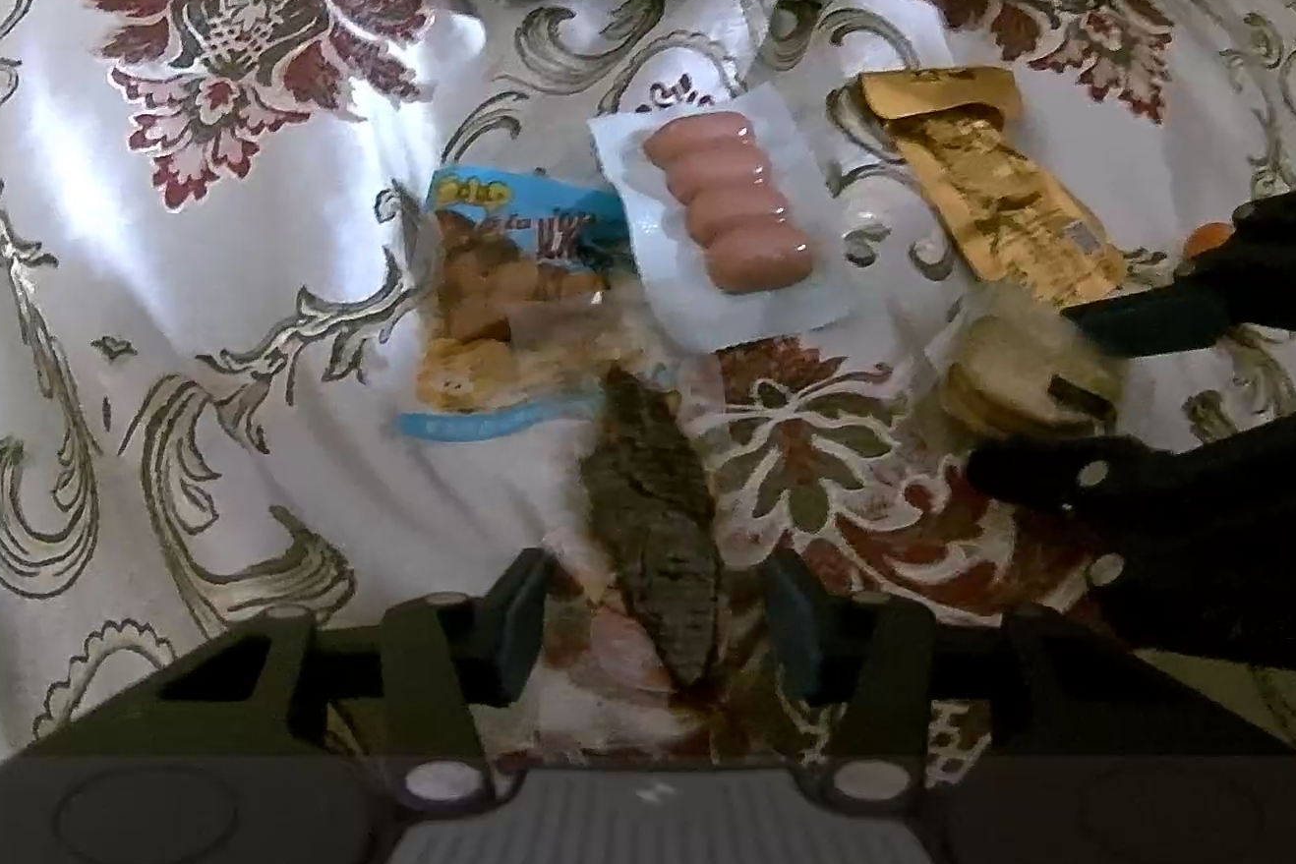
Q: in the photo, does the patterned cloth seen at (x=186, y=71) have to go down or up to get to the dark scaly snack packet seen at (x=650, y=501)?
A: Down
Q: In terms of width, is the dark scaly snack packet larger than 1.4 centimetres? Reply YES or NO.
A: YES
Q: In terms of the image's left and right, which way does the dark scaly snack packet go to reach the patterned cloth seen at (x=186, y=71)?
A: Left
